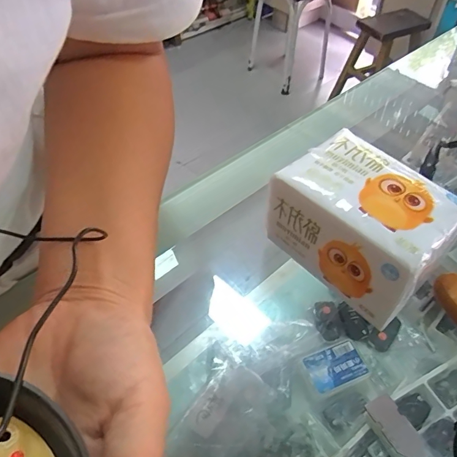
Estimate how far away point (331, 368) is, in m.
0.562
